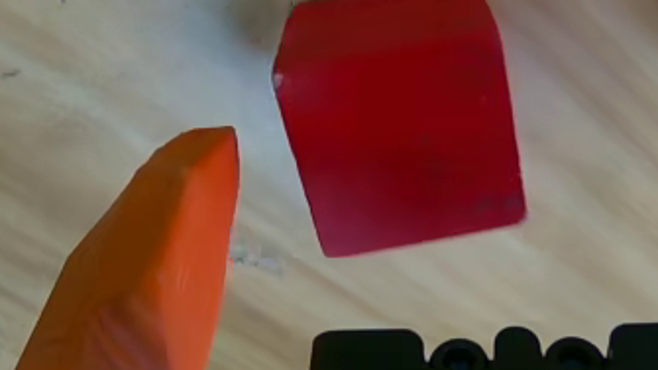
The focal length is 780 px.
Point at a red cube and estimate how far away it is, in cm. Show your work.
Pixel: (389, 71)
Opposite edges: (290, 136), (508, 93)
Apparent span = √((508 - 290)² + (136 - 93)²) = 222 px
Actual span ≈ 3.9 cm
Depth = focal length · actual span / apparent span = 780 · 3.9 / 222 = 13.7 cm
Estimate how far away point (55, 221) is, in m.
0.19
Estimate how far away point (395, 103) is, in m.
0.14
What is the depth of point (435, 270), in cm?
20.2
